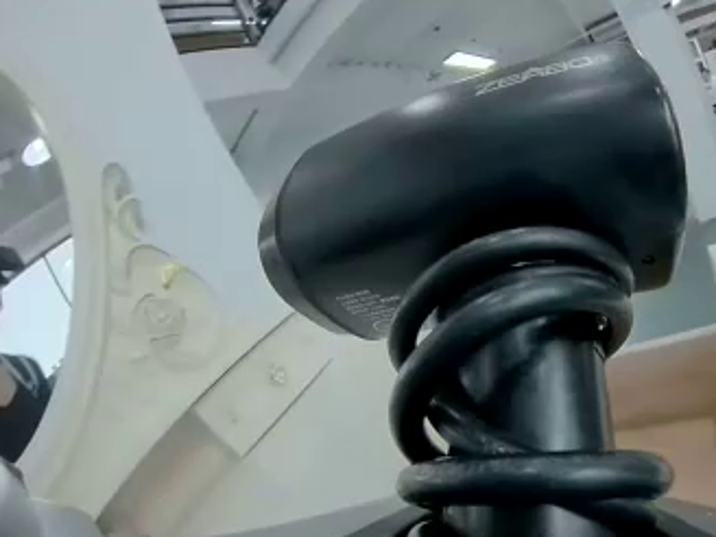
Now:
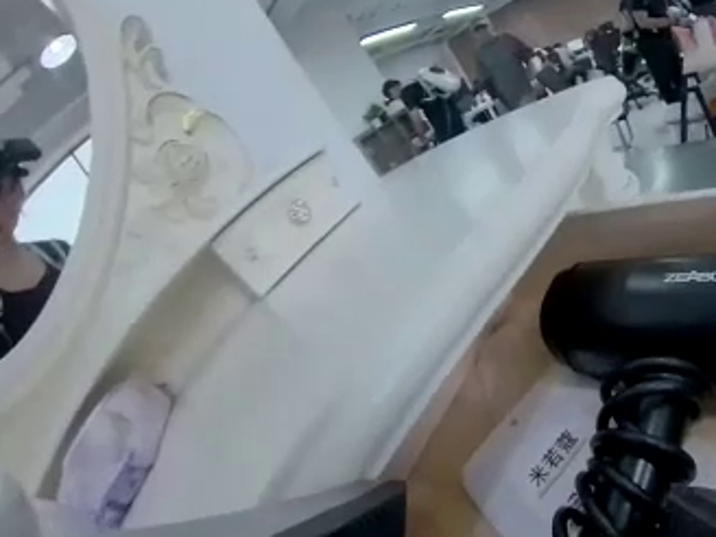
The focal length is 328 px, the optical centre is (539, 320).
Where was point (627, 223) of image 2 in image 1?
hidden
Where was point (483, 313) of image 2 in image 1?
hidden
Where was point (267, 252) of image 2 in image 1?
[247, 414]
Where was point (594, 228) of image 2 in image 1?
hidden
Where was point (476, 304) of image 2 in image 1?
hidden
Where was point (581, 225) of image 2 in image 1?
hidden
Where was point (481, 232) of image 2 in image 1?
hidden
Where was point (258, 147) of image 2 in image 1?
[232, 302]
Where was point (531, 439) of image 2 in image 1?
out of view
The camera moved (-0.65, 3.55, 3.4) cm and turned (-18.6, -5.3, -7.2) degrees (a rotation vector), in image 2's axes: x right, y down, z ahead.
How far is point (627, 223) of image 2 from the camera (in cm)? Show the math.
Same point in image 1: hidden, so can't triangulate
Depth ~ 21.7 cm
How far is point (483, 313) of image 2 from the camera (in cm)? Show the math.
Same point in image 1: hidden, so can't triangulate
Depth ~ 13.0 cm
